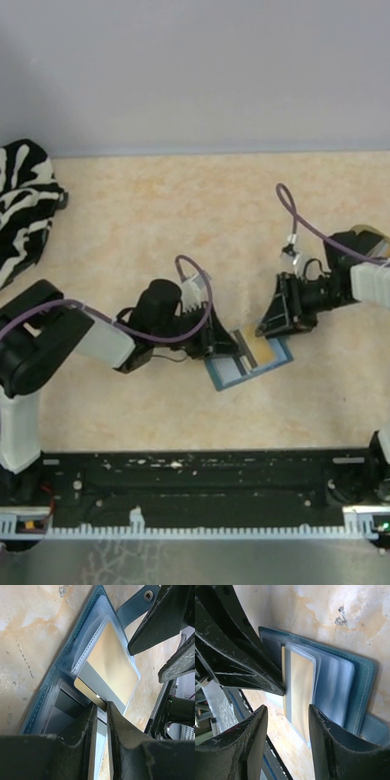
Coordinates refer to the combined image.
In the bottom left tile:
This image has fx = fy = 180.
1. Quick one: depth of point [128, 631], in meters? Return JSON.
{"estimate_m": 0.208}
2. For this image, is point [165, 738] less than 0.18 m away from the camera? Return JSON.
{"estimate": false}
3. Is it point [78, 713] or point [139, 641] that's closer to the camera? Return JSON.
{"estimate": "point [78, 713]"}
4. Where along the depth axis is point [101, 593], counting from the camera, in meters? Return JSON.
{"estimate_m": 0.147}
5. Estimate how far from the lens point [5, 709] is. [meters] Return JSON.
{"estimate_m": 0.094}
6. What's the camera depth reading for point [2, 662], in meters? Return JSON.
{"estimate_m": 0.089}
